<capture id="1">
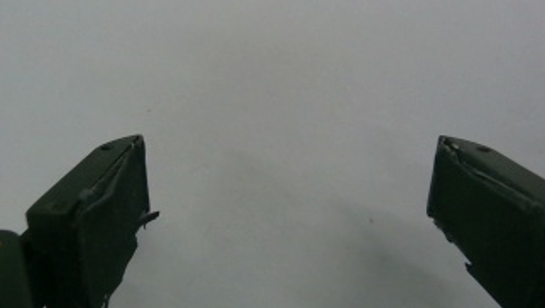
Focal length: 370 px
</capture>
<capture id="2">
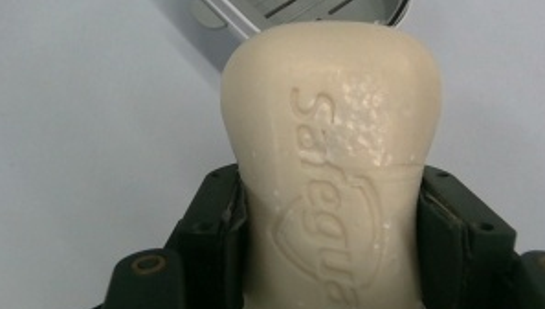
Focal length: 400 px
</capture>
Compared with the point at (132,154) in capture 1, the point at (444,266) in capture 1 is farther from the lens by 3.7 cm.
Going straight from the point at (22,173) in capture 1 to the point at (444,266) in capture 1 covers 14.6 cm.
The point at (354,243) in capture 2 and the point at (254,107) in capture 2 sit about 3.1 cm from each other.
